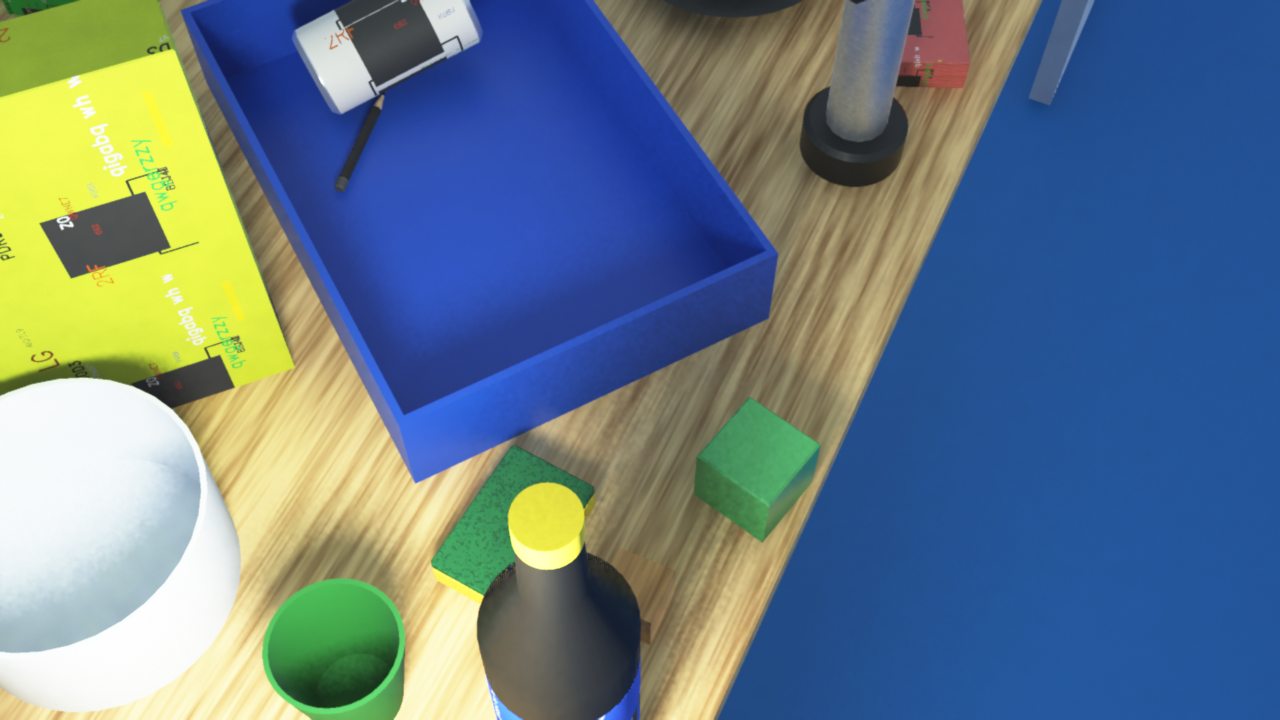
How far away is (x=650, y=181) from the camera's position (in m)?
1.042

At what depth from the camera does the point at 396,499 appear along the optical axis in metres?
0.913

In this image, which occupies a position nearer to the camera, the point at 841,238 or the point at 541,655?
the point at 541,655

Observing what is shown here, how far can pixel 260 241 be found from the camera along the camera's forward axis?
1.016 m

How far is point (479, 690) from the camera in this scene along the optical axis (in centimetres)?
85.0

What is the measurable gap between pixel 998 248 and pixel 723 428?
49.07 inches

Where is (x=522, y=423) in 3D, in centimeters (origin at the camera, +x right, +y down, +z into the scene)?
(-7.5, 4.0, 92.7)

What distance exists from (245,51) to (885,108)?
18.48 inches

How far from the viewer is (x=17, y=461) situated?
88.5cm

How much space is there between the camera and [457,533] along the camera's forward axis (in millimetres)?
875

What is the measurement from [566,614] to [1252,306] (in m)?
1.615

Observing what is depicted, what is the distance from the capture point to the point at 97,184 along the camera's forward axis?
2.494 feet

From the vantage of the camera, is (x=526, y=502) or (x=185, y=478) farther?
(x=185, y=478)

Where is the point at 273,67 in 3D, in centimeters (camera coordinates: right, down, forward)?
(-27.5, -21.9, 109.7)

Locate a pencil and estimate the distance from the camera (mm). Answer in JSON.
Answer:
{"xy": [359, 145], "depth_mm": 1048}

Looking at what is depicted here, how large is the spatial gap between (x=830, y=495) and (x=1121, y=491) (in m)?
0.365

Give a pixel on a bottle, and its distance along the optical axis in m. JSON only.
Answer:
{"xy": [559, 620], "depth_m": 0.625}

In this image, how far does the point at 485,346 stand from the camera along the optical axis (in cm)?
96.9

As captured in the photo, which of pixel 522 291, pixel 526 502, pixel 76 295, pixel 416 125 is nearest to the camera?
pixel 526 502
